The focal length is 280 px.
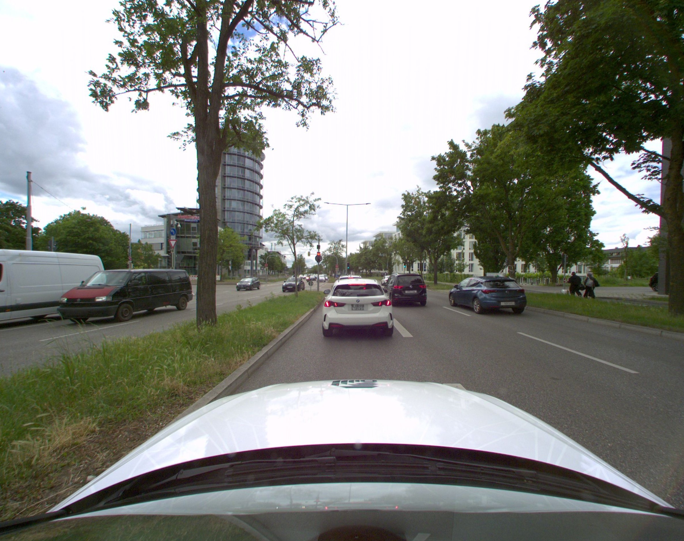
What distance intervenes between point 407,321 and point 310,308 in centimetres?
447

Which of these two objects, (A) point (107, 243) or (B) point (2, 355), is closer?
(B) point (2, 355)

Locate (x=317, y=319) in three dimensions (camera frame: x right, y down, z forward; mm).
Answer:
(-876, 1739, 10044)

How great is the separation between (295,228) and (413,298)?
7603mm

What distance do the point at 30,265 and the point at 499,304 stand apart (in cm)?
1635

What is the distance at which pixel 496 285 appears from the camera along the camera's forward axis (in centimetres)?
987

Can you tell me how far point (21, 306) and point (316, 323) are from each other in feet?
32.6

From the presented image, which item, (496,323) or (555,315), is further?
(555,315)

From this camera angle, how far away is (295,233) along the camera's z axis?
15265 millimetres

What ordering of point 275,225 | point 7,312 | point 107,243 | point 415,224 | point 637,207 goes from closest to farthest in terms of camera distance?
1. point 637,207
2. point 7,312
3. point 275,225
4. point 415,224
5. point 107,243

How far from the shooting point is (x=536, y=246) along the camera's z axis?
30.5 m

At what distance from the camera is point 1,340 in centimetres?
743

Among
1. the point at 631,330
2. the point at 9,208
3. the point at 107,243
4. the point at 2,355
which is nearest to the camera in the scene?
the point at 2,355

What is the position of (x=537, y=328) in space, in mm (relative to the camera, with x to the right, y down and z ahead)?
(5426, 1586, 7517)

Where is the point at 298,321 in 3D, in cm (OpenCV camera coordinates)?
(-132, 154, 858)

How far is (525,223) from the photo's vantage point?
51.4 ft

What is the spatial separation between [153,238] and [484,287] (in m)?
90.2

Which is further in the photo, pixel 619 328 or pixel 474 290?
pixel 474 290

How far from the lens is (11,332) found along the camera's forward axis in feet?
27.9

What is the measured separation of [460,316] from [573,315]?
3568mm

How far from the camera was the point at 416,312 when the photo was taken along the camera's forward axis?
11.3 metres

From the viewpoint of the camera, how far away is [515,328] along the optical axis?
761 centimetres

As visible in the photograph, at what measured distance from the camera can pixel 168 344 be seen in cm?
488
